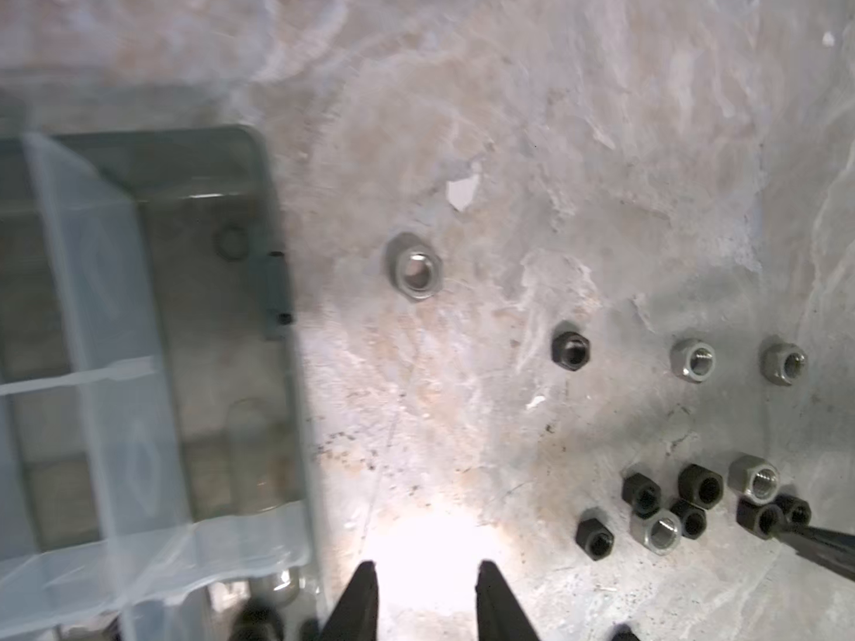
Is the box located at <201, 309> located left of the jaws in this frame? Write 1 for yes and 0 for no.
1
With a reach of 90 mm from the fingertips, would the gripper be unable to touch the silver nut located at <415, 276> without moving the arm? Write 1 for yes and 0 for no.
1
